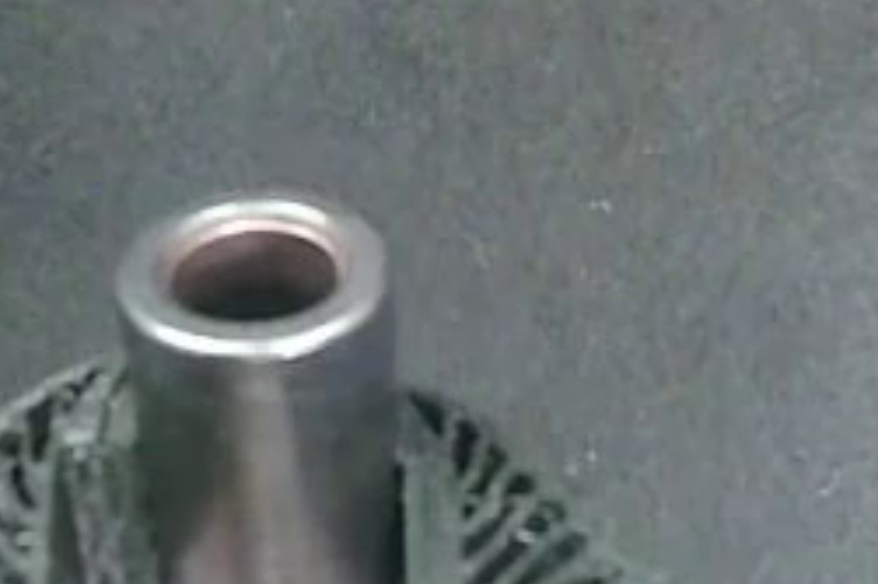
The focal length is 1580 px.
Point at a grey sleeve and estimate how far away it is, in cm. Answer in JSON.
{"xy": [260, 431], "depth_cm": 10.9}
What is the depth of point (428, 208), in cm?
21.1
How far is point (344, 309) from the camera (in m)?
0.109
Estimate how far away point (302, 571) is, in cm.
11.7
